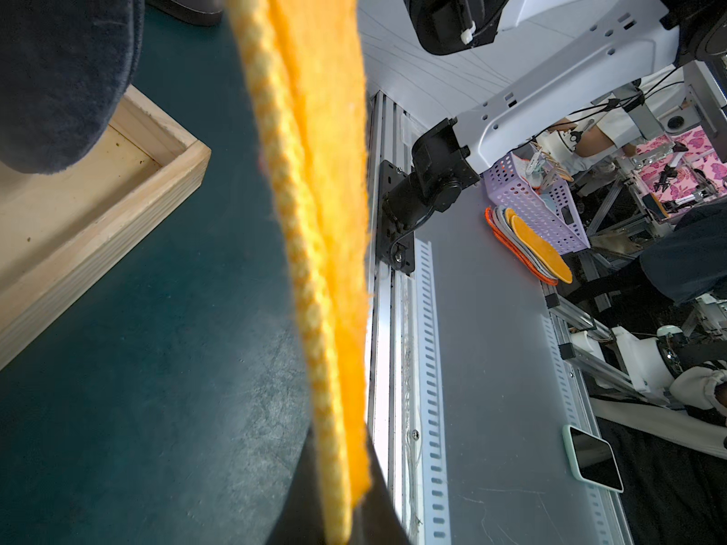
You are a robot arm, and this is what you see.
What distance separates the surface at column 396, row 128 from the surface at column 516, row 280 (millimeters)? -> A straight line from the surface at column 396, row 128 to the surface at column 516, row 280 would be 387 mm long.
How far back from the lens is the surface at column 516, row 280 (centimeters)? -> The z-distance from the camera to the surface at column 516, row 280 is 67.3 cm.
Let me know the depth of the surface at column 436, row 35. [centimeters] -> Looking through the camera, the surface at column 436, row 35 is about 23.3 cm away.
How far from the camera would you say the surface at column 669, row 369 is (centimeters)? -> Measured from the camera, the surface at column 669, row 369 is 78.4 cm away.
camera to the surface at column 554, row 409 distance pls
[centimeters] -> In this image, the depth of the surface at column 554, row 409 is roughly 56.8 cm.
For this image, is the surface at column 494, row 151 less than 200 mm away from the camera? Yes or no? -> no
